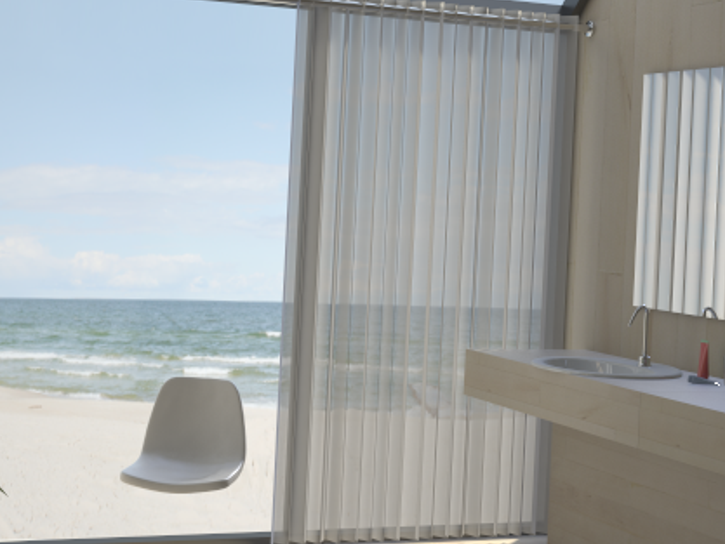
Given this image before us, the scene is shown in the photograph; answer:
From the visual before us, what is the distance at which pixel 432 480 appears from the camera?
6003 mm

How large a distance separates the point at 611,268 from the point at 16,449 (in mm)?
10807

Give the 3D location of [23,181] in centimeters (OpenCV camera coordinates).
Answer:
(-344, -92, 1552)

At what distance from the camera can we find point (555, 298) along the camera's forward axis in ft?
20.3

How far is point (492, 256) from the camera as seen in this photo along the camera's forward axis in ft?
19.8

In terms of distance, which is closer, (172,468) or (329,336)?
(172,468)

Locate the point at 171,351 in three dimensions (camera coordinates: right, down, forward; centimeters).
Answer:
(-198, 82, 1597)

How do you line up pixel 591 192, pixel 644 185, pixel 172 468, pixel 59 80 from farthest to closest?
1. pixel 59 80
2. pixel 591 192
3. pixel 644 185
4. pixel 172 468

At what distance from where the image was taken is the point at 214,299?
16018 mm

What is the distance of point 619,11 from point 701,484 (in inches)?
74.1

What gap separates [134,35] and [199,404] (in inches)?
425

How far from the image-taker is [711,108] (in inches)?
212

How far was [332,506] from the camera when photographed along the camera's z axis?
588 centimetres

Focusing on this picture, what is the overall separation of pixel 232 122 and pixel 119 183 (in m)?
1.33

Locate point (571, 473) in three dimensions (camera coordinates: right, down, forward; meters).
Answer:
(0.80, 0.77, 5.99)

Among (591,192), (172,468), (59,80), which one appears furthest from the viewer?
(59,80)

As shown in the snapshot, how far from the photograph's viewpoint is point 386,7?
228 inches

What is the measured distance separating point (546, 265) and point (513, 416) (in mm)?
610

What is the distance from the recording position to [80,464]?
15.9 m

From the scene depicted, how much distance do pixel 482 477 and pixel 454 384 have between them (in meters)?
0.38

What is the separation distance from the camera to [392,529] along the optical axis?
598 centimetres

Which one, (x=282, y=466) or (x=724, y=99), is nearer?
(x=724, y=99)

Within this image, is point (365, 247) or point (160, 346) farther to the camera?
point (160, 346)
